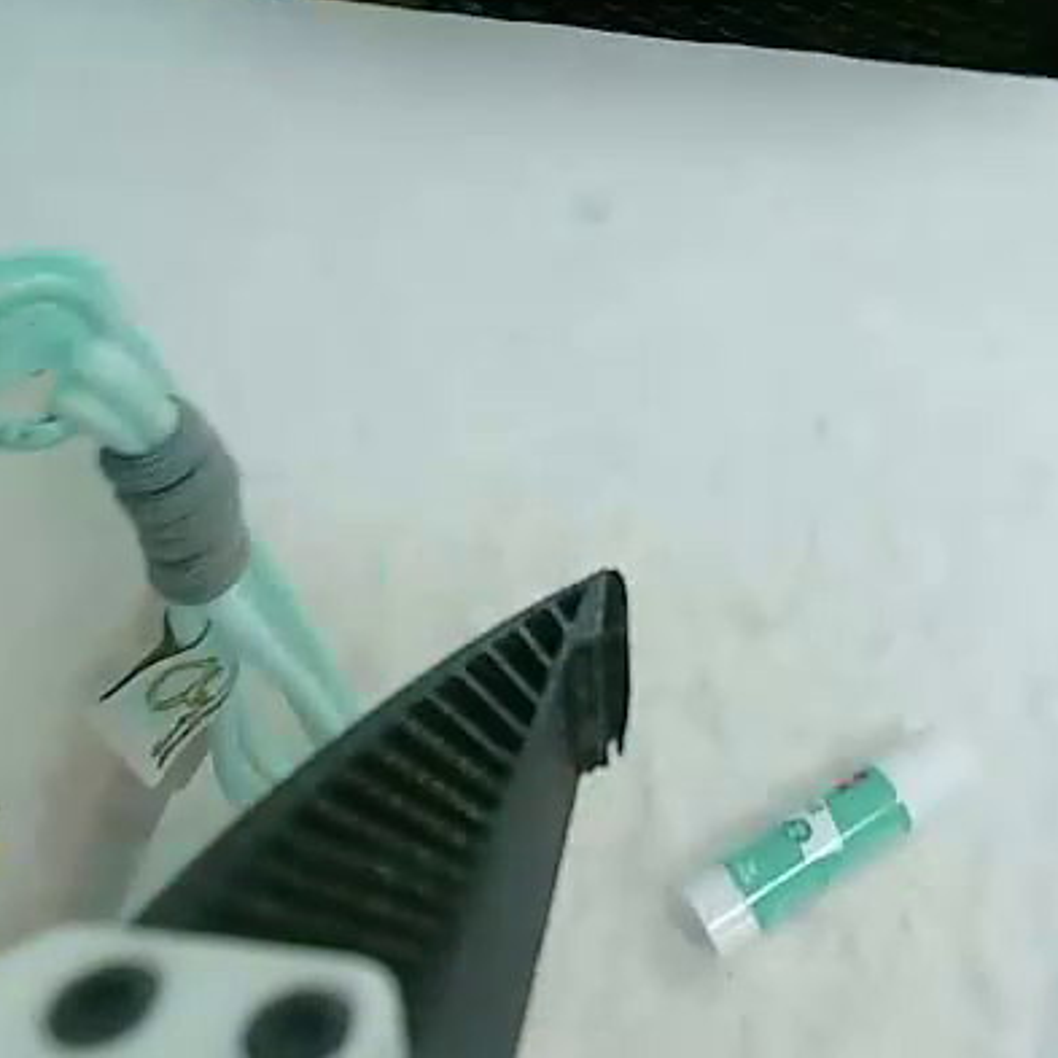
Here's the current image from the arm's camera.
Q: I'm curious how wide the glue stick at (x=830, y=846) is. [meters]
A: 0.02
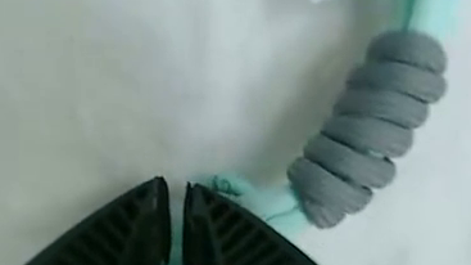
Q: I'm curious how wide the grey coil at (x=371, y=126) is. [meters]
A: 0.02
